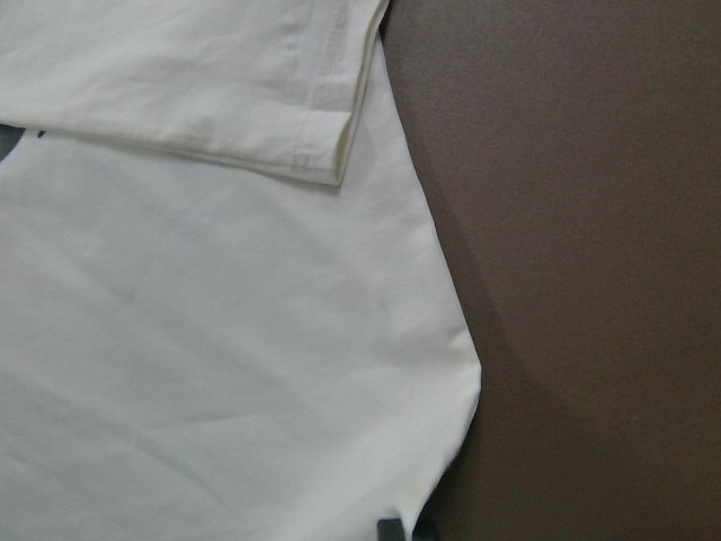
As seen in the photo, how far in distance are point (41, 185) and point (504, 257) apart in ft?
0.694

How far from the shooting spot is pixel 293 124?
0.733 feet

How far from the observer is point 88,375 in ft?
0.764

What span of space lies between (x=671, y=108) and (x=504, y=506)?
16.8cm

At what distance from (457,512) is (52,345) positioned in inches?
7.55

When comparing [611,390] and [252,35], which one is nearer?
[611,390]

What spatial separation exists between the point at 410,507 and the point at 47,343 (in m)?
0.176

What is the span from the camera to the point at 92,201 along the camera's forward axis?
23.7 cm

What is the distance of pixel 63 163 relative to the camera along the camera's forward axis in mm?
240

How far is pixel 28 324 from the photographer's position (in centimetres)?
23.9

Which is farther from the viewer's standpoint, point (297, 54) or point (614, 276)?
point (297, 54)

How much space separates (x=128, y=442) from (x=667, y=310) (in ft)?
0.750

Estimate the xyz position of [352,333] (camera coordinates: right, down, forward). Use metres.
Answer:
(-0.004, 0.027, 0.216)

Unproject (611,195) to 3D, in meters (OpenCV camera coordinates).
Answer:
(0.097, -0.029, 0.203)

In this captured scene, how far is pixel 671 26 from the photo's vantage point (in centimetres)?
20.1

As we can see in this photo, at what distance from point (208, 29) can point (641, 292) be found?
0.213 meters

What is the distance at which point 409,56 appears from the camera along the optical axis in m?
0.218

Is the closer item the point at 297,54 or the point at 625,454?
the point at 625,454

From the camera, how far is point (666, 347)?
197mm

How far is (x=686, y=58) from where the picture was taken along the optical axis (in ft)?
0.656

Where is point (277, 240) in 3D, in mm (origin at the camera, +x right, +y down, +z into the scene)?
(-36, -12, 223)
